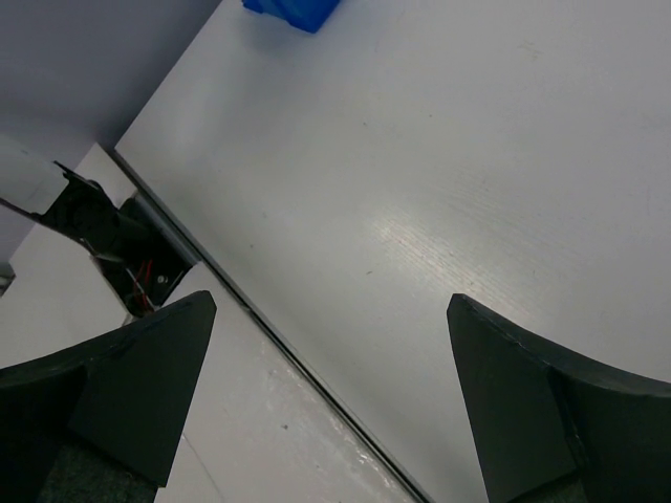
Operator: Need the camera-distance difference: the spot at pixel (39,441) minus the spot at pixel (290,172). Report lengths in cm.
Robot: Approx. -43.5 centimetres.
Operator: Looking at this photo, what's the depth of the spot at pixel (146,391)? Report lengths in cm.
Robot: Approx. 10.1 centimetres.
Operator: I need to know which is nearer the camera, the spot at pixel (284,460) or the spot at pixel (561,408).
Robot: The spot at pixel (561,408).
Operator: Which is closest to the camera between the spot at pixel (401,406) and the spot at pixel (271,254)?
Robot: The spot at pixel (401,406).
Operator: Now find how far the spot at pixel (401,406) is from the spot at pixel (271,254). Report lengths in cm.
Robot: Approx. 22.2 centimetres.
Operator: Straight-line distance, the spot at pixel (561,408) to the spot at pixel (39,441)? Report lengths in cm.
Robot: Approx. 8.8 centimetres.
